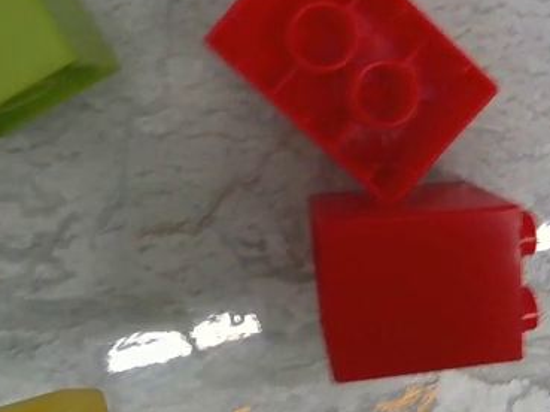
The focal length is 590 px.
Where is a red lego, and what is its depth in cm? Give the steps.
Location: (324, 36)
Opposite edges: (297, 123), (407, 0)
Apparent size = √((407 − 297)² + (123 − 0)²) = 165 px
True size ≈ 3.1 cm
Distance = focal length × true size / apparent size = 590 × 3.1 / 165 = 11.1 cm
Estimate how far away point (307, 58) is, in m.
0.11
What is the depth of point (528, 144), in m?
0.14
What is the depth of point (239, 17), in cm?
10.6
